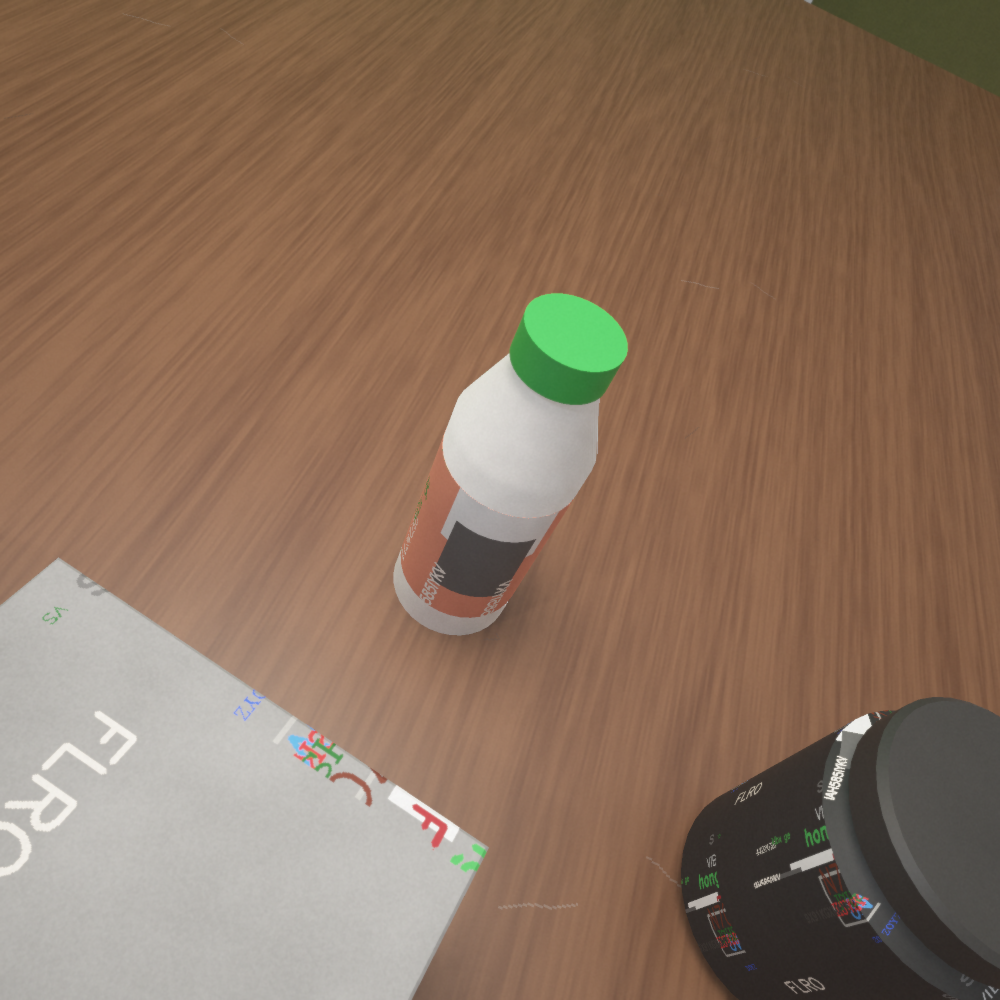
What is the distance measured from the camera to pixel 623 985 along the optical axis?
9.81 inches

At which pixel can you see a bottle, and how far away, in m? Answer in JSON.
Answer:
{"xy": [509, 466], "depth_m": 0.227}

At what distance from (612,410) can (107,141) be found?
11.80 inches

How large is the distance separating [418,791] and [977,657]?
11.24 inches

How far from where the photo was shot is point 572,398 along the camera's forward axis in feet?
0.696

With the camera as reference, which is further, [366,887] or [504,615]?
[504,615]

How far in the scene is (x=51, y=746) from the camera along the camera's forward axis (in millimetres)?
164

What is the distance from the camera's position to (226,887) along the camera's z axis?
0.520ft

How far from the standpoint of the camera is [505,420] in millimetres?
222

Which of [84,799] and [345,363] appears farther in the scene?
[345,363]

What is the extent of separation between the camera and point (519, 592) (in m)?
0.324

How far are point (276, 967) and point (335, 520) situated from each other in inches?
7.32

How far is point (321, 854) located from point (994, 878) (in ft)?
0.521

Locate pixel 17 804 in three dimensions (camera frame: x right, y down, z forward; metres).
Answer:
(-0.096, 0.060, 0.156)

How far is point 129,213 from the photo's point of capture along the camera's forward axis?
0.385 m

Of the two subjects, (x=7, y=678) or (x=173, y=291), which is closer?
(x=7, y=678)

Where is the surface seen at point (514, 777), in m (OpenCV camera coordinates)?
(0.005, 0.098, 0.278)

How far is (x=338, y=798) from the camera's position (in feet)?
0.573
